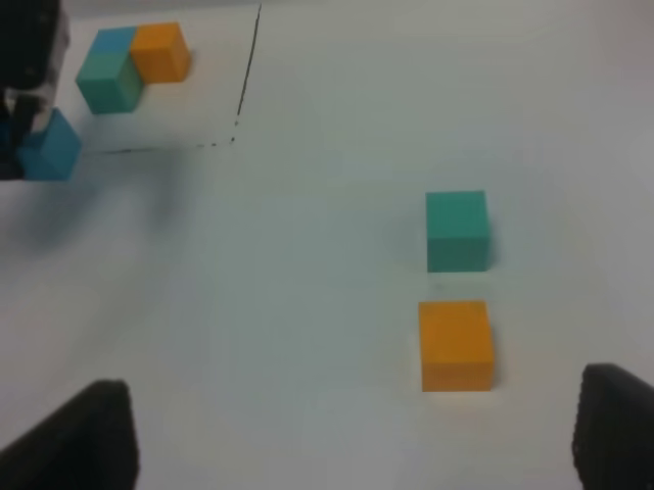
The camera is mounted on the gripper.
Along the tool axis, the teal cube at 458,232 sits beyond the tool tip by 26.3cm.
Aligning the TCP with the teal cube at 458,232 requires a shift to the right.
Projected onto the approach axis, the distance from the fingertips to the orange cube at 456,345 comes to 19.8cm.
